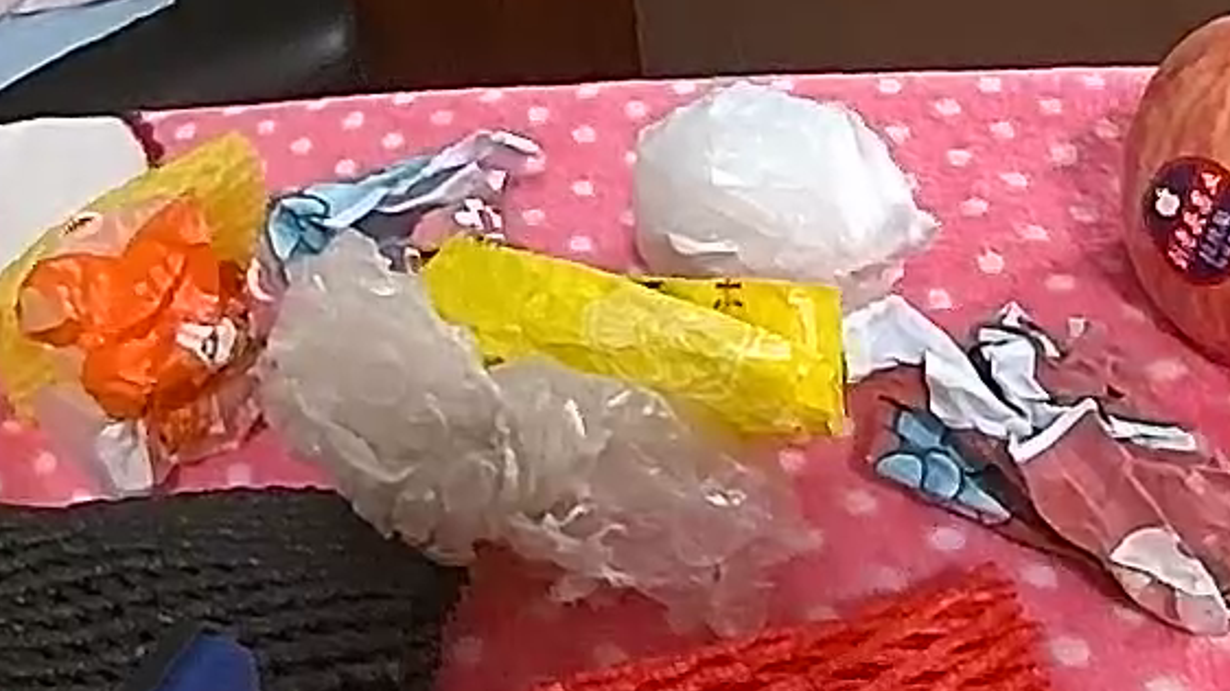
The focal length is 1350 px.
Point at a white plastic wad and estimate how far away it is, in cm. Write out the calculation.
Position in the image: (769, 180)
Opposite edges: (634, 165), (933, 218)
Apparent size = sqrt((933 - 634)**2 + (218 - 165)**2) = 304 px
Actual size ~ 6.5 cm
Depth = focal length * actual size / apparent size = 1350 * 6.5 / 304 = 28.9 cm
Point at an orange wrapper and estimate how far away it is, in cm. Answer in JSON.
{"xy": [134, 311], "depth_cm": 25.0}
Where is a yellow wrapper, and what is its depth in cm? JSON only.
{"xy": [637, 333], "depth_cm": 24.8}
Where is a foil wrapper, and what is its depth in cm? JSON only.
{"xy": [1053, 442], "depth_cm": 23.1}
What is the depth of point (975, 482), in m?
0.25
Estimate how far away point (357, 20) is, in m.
0.82
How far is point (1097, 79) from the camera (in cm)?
37.4
